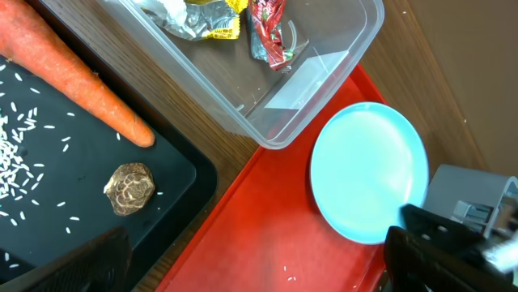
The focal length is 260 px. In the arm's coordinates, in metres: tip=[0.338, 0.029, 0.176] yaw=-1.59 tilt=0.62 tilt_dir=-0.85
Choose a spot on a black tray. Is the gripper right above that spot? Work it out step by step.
Black tray: pixel (78, 169)
Spot straight below the gripper: (170, 170)
Gap right in the picture ≈ -0.077 m
Gap up in the picture ≈ 0.006 m
Picture right, in the arm's axes = (cos(yaw), sin(yaw)) = (cos(-1.59), sin(-1.59)) = (-0.019, -1.000)
Picture up, in the arm's axes = (-sin(yaw), cos(yaw)) = (1.000, -0.019)
Move = gap right × picture right + gap up × picture up = -0.077 × (-0.019, -1.000) + 0.006 × (1.000, -0.019) = (0.007, 0.077) m
Target = tip + move = (0.338, 0.029) + (0.007, 0.077) = (0.345, 0.106) m
Length of the move = √(0.007² + 0.077²) = 0.077 m
Lined up (within 0.02 m)? 0.077 ≥ 0.02, so no
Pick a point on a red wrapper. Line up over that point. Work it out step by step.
Red wrapper: pixel (263, 19)
Spot straight below the gripper: (170, 170)
Gap right in the picture ≈ 0.094 m
Gap up in the picture ≈ 0.159 m
Picture right, in the arm's axes = (cos(yaw), sin(yaw)) = (cos(-1.59), sin(-1.59)) = (-0.019, -1.000)
Picture up, in the arm's axes = (-sin(yaw), cos(yaw)) = (1.000, -0.019)
Move = gap right × picture right + gap up × picture up = 0.094 × (-0.019, -1.000) + 0.159 × (1.000, -0.019) = (0.157, -0.097) m
Target = tip + move = (0.338, 0.029) + (0.157, -0.097) = (0.495, -0.068) m
Length of the move = √(0.157² + (-0.097)²) = 0.185 m
Lined up before moving (within 0.02 m)? 0.185 ≥ 0.02, so no
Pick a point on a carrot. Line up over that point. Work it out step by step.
Carrot: pixel (33, 47)
Spot straight below the gripper: (170, 170)
Gap right in the picture ≈ -0.095 m
Gap up in the picture ≈ 0.095 m
Picture right, in the arm's axes = (cos(yaw), sin(yaw)) = (cos(-1.59), sin(-1.59)) = (-0.019, -1.000)
Picture up, in the arm's axes = (-sin(yaw), cos(yaw)) = (1.000, -0.019)
Move = gap right × picture right + gap up × picture up = -0.095 × (-0.019, -1.000) + 0.095 × (1.000, -0.019) = (0.097, 0.093) m
Target = tip + move = (0.338, 0.029) + (0.097, 0.093) = (0.435, 0.122) m
Length of the move = √(0.097² + 0.093²) = 0.134 m
Lined up before moving (within 0.02 m)? 0.134 ≥ 0.02, so no
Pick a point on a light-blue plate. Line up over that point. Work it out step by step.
Light-blue plate: pixel (369, 161)
Spot straight below the gripper: (170, 170)
Gap right in the picture ≈ 0.286 m
Gap up in the picture ≈ -0.005 m, after correcting for the viewing angle (in raw pixels, the point is above the landing spot)
Picture right, in the arm's axes = (cos(yaw), sin(yaw)) = (cos(-1.59), sin(-1.59)) = (-0.019, -1.000)
Picture up, in the arm's axes = (-sin(yaw), cos(yaw)) = (1.000, -0.019)
Move = gap right × picture right + gap up × picture up = 0.286 × (-0.019, -1.000) + (-0.005) × (1.000, -0.019) = (-0.010, -0.286) m
Target = tip + move = (0.338, 0.029) + (-0.010, -0.286) = (0.328, -0.257) m
Length of the move = √((-0.010)² + (-0.286)²) = 0.286 m
Lined up before moving (within 0.02 m)? 0.286 ≥ 0.02, so no
